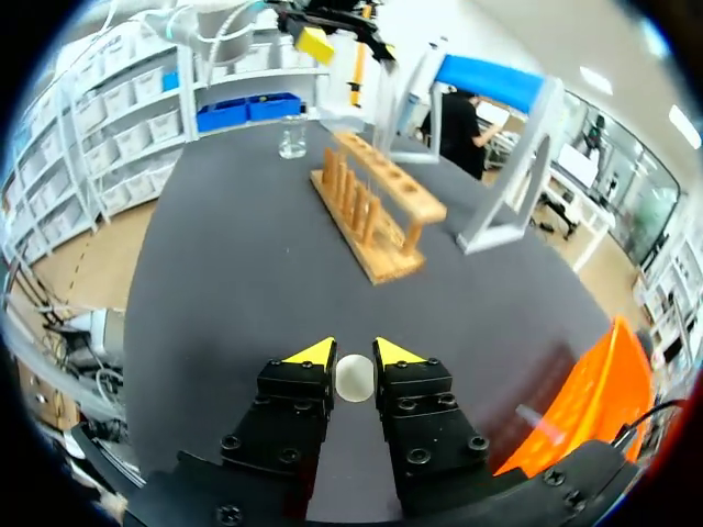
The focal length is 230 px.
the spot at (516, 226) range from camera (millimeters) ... 336
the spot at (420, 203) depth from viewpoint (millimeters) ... 210
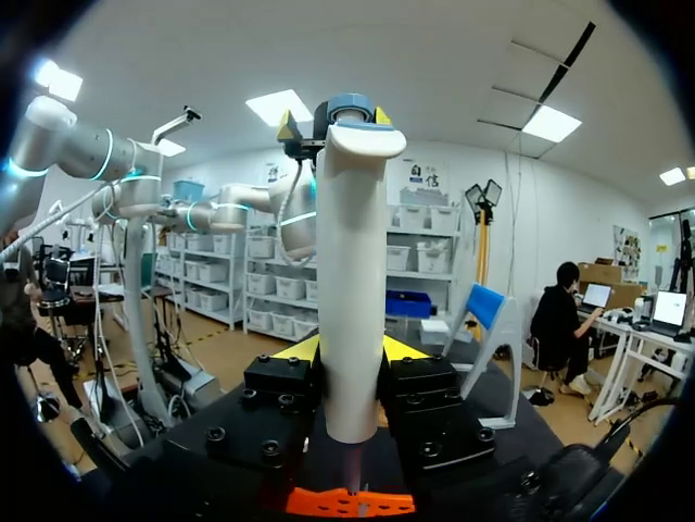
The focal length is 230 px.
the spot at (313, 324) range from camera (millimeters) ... 2276
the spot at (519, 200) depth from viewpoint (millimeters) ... 2351
